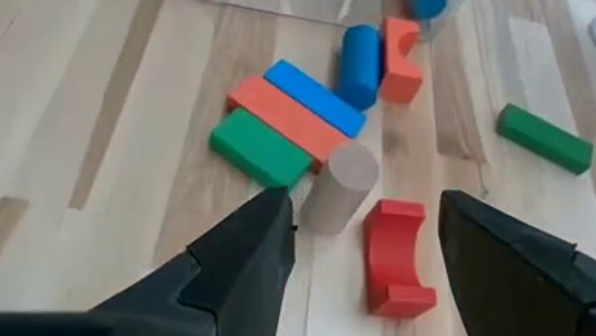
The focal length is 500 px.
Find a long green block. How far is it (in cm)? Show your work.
Location: (525, 128)
Opposite edges: (498, 116), (591, 162)
Apparent size = √((591 - 498)² + (162 - 116)²) = 104 px
Physical size ≈ 7.8 cm
Depth = focal length × physical size / apparent size = 500 × 7.8 / 104 = 37.5 cm
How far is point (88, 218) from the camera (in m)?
0.28
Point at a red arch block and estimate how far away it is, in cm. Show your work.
Location: (399, 298)
Opposite edges: (395, 201), (403, 317)
Apparent size = √((403 - 395)² + (317 - 201)²) = 116 px
Physical size ≈ 6.4 cm
Depth = focal length × physical size / apparent size = 500 × 6.4 / 116 = 27.6 cm
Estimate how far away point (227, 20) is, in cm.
38.8
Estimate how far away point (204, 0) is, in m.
0.40
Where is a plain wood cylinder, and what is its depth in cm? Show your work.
Location: (345, 182)
Opposite edges: (316, 178), (360, 204)
Apparent size = √((360 - 316)² + (204 - 178)²) = 51 px
Physical size ≈ 2.8 cm
Depth = focal length × physical size / apparent size = 500 × 2.8 / 51 = 27.5 cm
